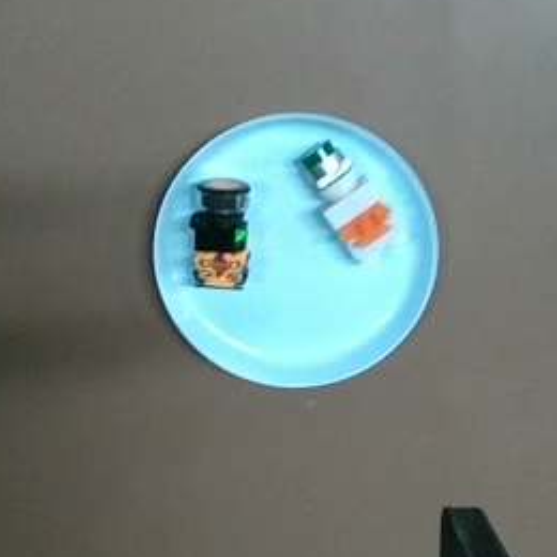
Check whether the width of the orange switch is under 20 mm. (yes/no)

No

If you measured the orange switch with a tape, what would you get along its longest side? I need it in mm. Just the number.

78

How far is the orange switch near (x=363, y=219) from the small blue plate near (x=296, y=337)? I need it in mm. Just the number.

100

